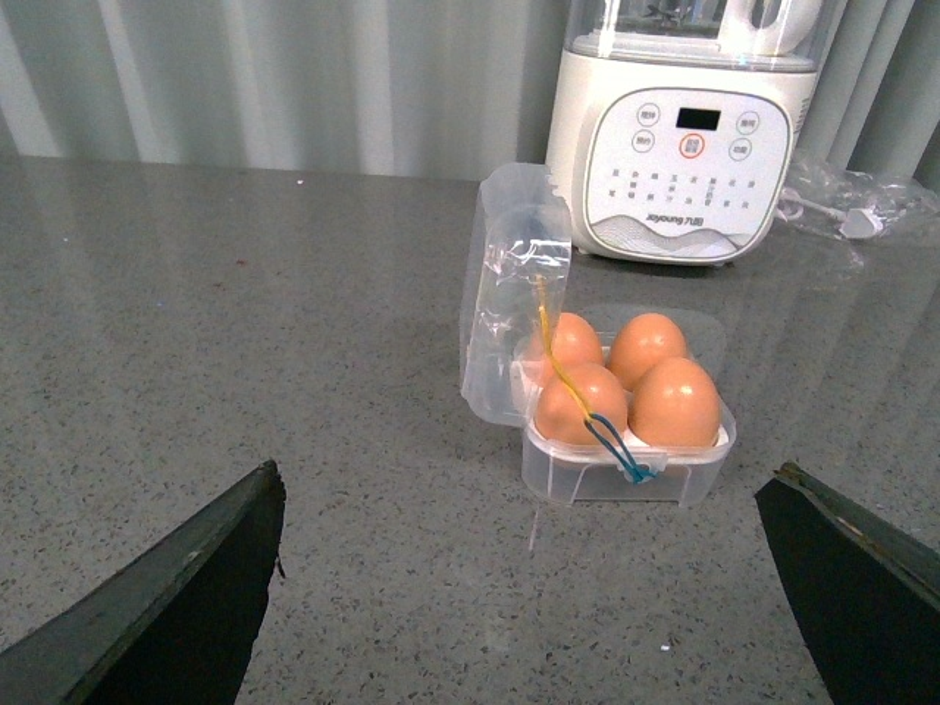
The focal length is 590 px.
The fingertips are 14 centimeters off the tabletop.
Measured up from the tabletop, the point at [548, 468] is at 2 centimeters.
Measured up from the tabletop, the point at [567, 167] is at 8 centimeters.
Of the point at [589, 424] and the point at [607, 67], the point at [589, 424] is lower.
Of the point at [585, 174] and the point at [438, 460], the point at [585, 174] is higher.
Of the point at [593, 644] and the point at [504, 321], the point at [504, 321] is higher.
